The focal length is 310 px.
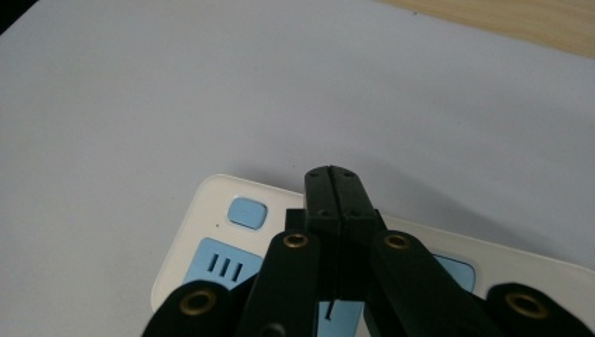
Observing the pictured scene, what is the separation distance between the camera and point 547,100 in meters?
0.146

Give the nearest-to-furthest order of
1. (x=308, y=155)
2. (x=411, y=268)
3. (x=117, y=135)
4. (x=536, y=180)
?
(x=411, y=268) < (x=536, y=180) < (x=308, y=155) < (x=117, y=135)

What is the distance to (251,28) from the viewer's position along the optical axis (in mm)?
229

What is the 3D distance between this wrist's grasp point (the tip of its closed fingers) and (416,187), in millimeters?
62

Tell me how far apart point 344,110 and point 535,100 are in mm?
94

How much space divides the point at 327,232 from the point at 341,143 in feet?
0.333

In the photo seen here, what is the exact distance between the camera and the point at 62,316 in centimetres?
17.9

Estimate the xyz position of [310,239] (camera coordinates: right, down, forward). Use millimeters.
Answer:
(3, 16, 70)

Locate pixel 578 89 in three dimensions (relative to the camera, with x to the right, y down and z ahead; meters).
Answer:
(0.134, -0.038, 0.144)

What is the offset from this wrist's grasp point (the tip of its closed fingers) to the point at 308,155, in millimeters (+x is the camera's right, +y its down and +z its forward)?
(-3, -14, 61)

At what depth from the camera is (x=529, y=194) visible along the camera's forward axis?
0.134 metres

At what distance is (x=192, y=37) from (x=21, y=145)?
6.81 inches

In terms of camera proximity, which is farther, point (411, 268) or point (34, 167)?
point (34, 167)

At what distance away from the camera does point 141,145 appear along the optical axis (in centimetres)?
21.5

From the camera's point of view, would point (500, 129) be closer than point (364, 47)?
Yes

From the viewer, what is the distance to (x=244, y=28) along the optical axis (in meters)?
0.231

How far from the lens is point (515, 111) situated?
148 millimetres

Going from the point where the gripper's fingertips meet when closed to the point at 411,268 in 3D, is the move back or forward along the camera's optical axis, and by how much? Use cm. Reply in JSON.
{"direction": "back", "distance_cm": 5.2}

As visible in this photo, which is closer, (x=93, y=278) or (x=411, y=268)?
(x=411, y=268)

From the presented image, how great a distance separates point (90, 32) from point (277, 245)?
0.336m

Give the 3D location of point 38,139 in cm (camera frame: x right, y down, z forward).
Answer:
(-21.6, -2.4, 25.3)

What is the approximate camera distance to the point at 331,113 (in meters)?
0.179

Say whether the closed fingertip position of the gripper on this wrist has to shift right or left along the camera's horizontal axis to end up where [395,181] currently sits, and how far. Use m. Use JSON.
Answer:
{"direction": "right", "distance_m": 0.040}

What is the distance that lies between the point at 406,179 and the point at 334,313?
0.274 feet

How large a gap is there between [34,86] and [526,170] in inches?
15.45

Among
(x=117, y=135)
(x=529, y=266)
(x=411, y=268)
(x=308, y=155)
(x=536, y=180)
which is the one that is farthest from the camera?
(x=117, y=135)

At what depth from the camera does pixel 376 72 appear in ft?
0.595
